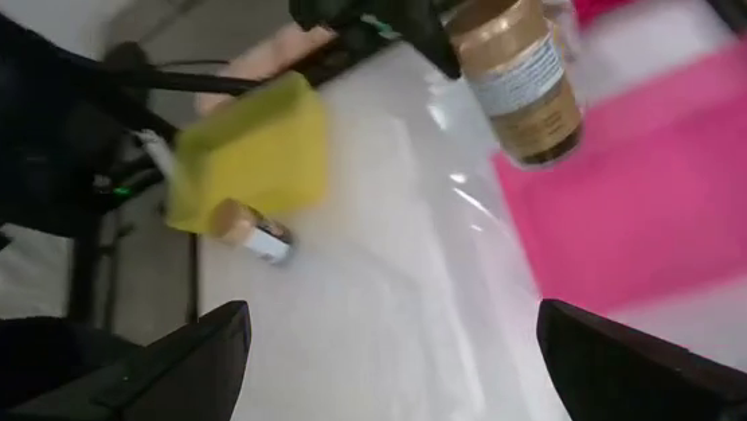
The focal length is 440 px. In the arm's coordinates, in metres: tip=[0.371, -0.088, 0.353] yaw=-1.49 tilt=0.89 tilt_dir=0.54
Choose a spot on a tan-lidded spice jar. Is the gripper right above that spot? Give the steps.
Tan-lidded spice jar: at (503, 41)
Where the gripper would land: (555, 401)
Offset right in the picture ≈ 0.028 m, ignoring height (the point only appears left of the landing spot because of the viewpoint)
Offset up in the picture ≈ 0.183 m
Picture right, in the arm's axes = (cos(yaw), sin(yaw)) = (cos(-1.49), sin(-1.49)) = (0.081, -0.997)
Picture up, in the arm's axes = (-sin(yaw), cos(yaw)) = (0.997, 0.081)
Move = offset right · picture right + offset up · picture up = 0.028 · (0.081, -0.997) + 0.183 · (0.997, 0.081) = (0.185, -0.013) m
Goal = tip + move = (0.371, -0.088) + (0.185, -0.013) = (0.556, -0.101) m
Length of the move = √(0.185² + (-0.013)²) = 0.185 m
Lined up (within 0.02 m)? 0.185 ≥ 0.02, so no
